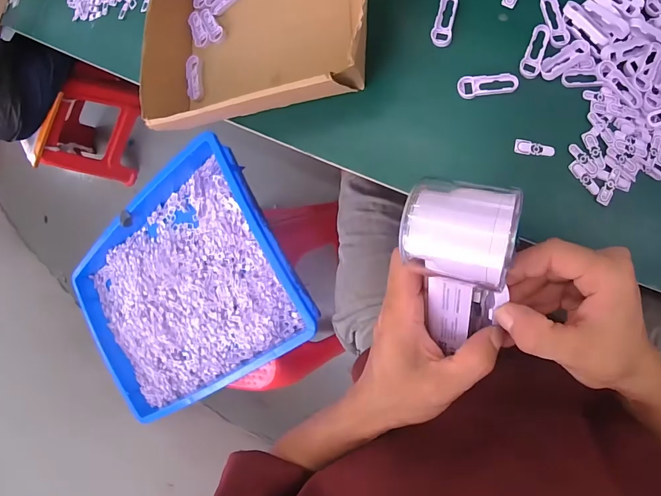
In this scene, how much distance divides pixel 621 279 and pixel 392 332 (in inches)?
5.56

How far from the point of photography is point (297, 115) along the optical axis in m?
0.379

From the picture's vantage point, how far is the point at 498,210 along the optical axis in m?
0.193

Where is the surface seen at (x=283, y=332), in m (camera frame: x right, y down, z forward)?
(-0.082, 0.141, 0.678)

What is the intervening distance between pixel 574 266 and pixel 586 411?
0.562 ft

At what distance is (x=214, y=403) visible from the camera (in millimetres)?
1208

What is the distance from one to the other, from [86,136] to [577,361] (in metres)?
1.688

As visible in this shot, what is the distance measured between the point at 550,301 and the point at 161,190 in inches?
27.15

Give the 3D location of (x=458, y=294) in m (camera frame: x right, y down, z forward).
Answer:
(0.075, 0.029, 0.235)

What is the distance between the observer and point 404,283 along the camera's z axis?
25.2cm

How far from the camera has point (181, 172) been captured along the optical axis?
0.700 metres

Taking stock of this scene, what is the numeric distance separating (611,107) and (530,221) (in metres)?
0.123

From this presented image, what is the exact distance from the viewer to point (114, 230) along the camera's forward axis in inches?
28.92

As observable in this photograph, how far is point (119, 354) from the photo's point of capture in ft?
2.626

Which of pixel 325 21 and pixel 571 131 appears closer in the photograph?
pixel 571 131

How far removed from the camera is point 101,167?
122.3 cm

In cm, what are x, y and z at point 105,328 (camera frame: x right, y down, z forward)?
(-51.2, 19.1, 80.2)

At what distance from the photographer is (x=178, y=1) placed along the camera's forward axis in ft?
1.247

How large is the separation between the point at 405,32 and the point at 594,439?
0.383m
